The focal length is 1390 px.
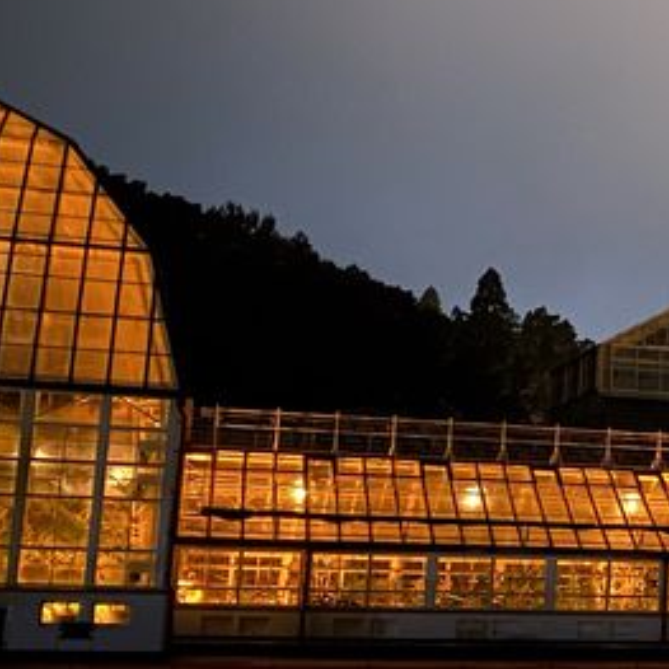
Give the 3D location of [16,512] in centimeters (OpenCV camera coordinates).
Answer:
(-666, 378, 3063)

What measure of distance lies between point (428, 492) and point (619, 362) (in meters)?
31.7

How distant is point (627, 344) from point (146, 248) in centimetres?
3908

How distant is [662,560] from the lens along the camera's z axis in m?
37.3

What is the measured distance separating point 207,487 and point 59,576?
20.2 feet

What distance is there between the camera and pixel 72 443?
31.3 meters

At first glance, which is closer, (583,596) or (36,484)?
(36,484)

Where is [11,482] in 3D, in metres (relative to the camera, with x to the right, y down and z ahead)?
(-6.81, 3.15, 30.85)

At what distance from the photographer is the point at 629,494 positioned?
3932 cm

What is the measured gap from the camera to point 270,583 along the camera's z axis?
35.0m

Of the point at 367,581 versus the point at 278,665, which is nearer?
the point at 278,665

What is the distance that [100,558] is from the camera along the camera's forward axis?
1211 inches

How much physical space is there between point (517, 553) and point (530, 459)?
4.90 metres

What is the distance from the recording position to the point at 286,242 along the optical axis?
80192 mm

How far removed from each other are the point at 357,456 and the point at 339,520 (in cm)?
335

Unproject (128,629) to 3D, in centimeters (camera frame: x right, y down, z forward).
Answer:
(-434, 631, 3059)

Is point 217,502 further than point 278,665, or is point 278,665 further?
point 217,502

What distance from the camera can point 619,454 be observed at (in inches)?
1861

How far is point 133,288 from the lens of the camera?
32599 mm

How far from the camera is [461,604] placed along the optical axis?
118ft

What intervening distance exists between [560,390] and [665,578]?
130ft
